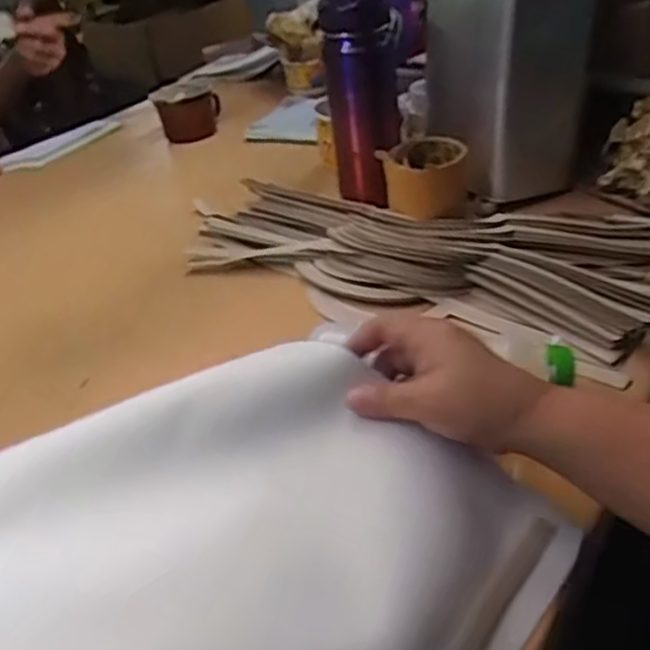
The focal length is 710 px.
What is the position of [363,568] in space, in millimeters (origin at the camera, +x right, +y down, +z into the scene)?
(20, 124, 361)

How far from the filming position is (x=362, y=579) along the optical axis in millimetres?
356

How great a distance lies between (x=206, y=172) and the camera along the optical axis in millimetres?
955

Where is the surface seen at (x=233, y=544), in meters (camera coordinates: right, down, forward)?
(-0.046, 0.112, 0.360)

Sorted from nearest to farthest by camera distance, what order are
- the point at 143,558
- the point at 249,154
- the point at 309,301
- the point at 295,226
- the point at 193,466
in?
the point at 143,558 < the point at 193,466 < the point at 309,301 < the point at 295,226 < the point at 249,154

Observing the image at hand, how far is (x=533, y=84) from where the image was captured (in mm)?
732

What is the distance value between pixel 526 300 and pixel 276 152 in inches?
17.70

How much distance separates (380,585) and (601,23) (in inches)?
23.78

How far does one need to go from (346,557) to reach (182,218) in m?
0.53

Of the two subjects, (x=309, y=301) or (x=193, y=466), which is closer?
(x=193, y=466)

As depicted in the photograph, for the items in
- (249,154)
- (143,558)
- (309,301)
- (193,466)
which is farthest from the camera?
(249,154)

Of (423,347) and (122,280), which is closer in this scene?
(423,347)

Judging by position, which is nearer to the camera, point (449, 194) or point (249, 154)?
point (449, 194)

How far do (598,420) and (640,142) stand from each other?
427mm

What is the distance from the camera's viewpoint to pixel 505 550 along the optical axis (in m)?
0.38

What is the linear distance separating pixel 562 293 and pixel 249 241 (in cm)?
31.4

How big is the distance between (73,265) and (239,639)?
0.59 metres

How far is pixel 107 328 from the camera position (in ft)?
2.06

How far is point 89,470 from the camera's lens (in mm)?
379

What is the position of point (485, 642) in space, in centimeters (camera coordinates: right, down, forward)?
(8.2, 16.2, 35.9)

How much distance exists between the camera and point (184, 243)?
29.27 inches

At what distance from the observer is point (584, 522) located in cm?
39.6

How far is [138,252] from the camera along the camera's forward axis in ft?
2.51
